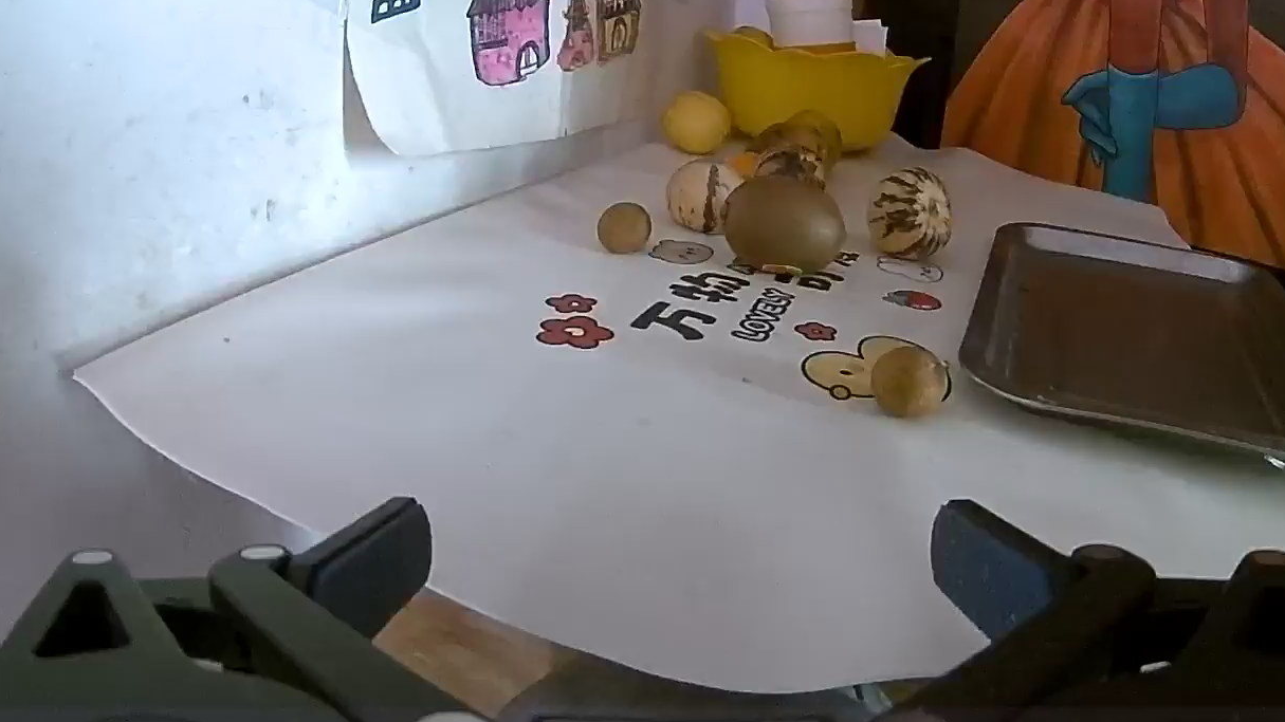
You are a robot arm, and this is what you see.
Q1. With the photo rotated by one half turn, is the painting at (x=1181, y=57) to the left or right of the lemon at (x=694, y=124)?
A1. Left

Q2. If this photo were printed on thin paper and held up to a light, would the painting at (x=1181, y=57) look to the right or left of the lemon at (x=694, y=124) when seen from the back?
A2. Left

Q3. If x were measured rightward from the left edge, which of the small brown fruit at (x=912, y=382) and the image centre would have the higher x, the object or the centre?
A3. The object

Q4. If the only one of the painting at (x=1181, y=57) and the kiwi at (x=782, y=224) left unmoved is the one nearest the lens, is the kiwi at (x=782, y=224) left unmoved?
A4. Yes

